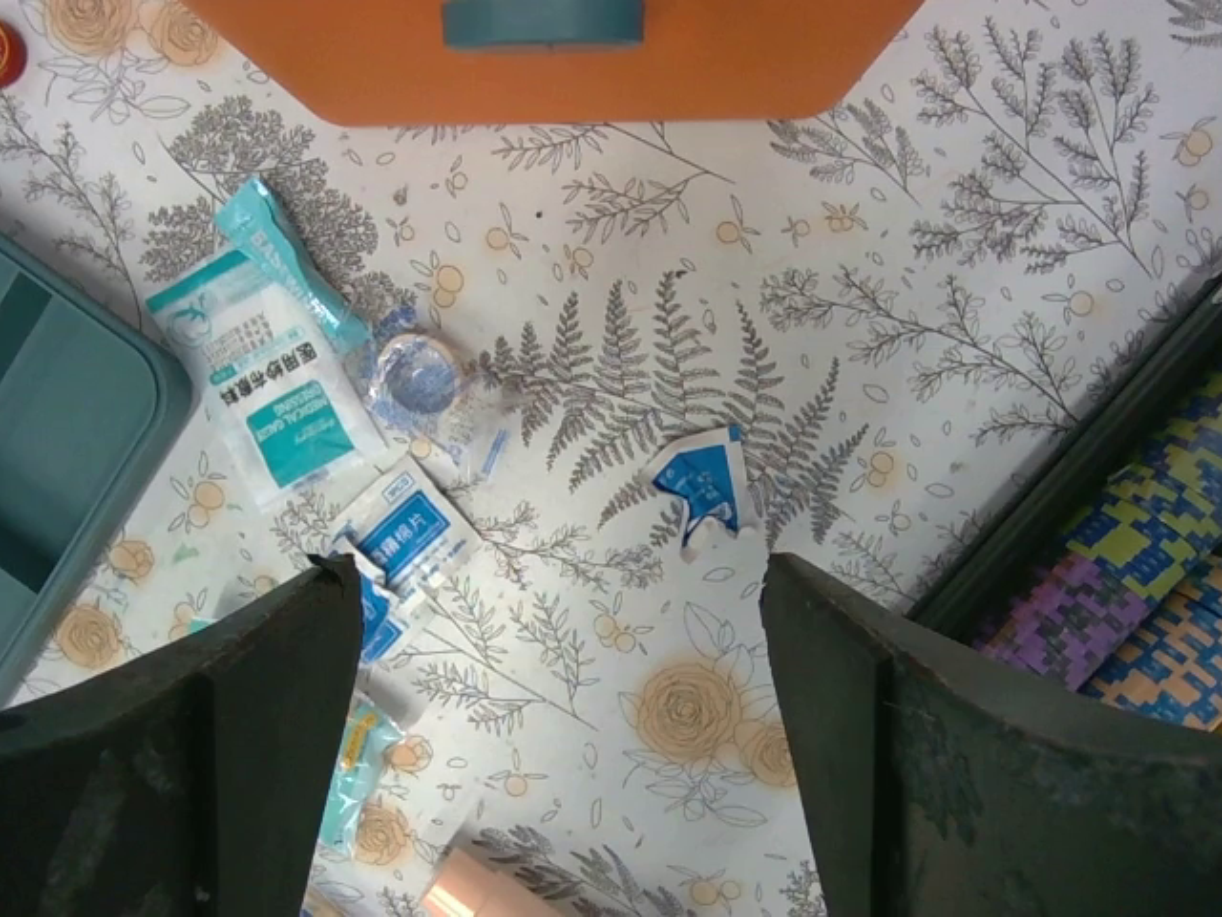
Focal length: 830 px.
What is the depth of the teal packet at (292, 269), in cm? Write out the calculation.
Physical size ≈ 7.5 cm
Edge pixels: (233, 195), (358, 350)
Size in the image = √((358 − 233)² + (350 − 195)²) = 199 px
Distance = focal length × physical size / size in the image = 830 × 7.5 / 199 = 31.3 cm
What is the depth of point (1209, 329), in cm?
27.4
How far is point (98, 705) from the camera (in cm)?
8.0
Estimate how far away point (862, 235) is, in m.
0.311
